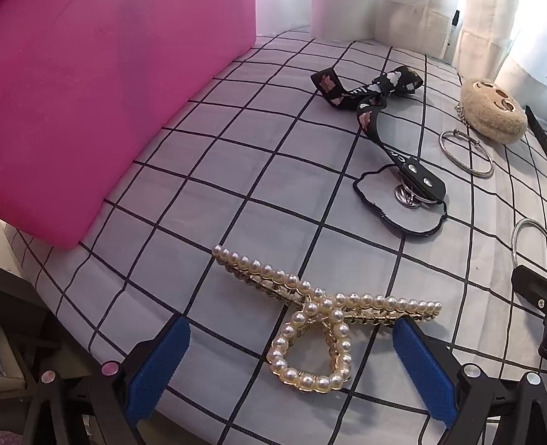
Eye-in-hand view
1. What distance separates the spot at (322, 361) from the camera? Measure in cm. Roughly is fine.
11 centimeters
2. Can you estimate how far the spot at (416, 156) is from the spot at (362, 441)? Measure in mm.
182 millimeters
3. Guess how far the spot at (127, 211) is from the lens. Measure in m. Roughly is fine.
0.16 meters
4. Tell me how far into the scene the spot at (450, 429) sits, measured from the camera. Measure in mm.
35 millimeters
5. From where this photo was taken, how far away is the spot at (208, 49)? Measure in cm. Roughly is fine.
19 centimeters
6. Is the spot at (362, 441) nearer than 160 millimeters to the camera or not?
Yes
